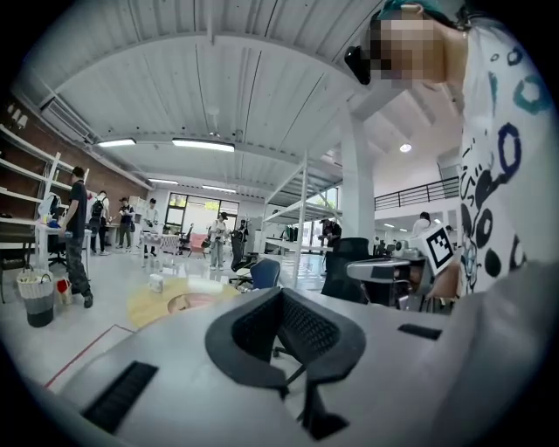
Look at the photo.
How far away does point (182, 209) sit from the point where this was shot? Report lengths in cm. Tell me briefly. Answer: Roughly 484 cm.
Compare point (240, 144) with point (344, 245): which one is closer to the camera? Answer in a sentence. Answer: Pretty sure it's point (344, 245).
How far does point (232, 134) lie from the point of view of this shot? Report lengths in cm. Answer in a sentence. Answer: That's 223 cm.
Range to point (226, 106)? Report lengths in cm. Tell me briefly. Answer: 156 cm.
